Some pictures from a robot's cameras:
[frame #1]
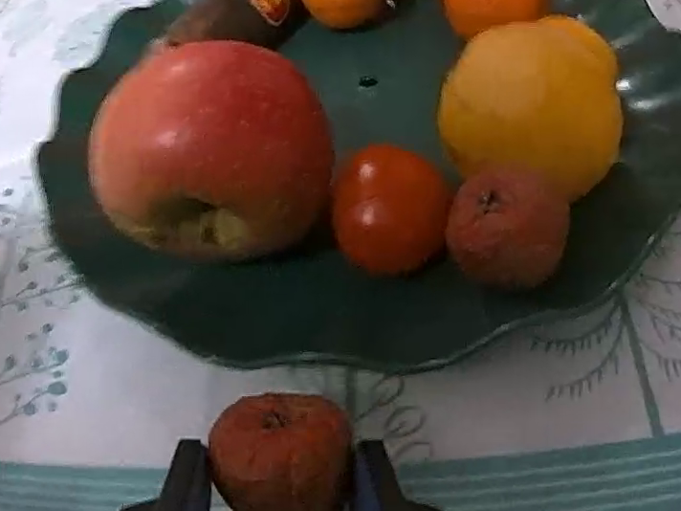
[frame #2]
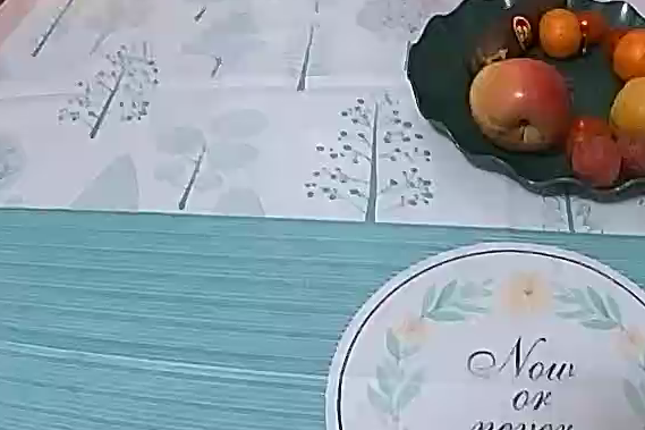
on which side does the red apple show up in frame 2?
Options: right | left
right
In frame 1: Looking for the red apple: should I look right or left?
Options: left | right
left
